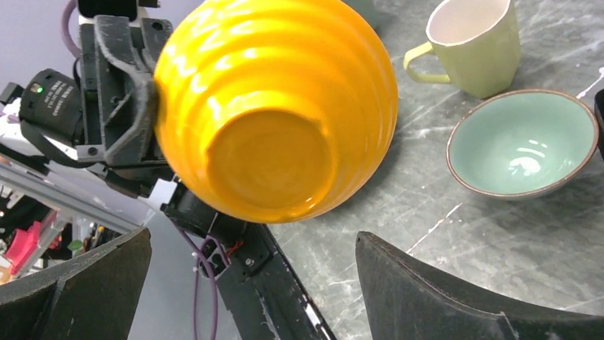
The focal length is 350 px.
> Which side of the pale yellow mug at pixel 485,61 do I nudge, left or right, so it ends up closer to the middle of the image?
Right.
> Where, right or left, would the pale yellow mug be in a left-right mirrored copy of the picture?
Left.
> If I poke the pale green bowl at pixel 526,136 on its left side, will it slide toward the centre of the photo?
No.
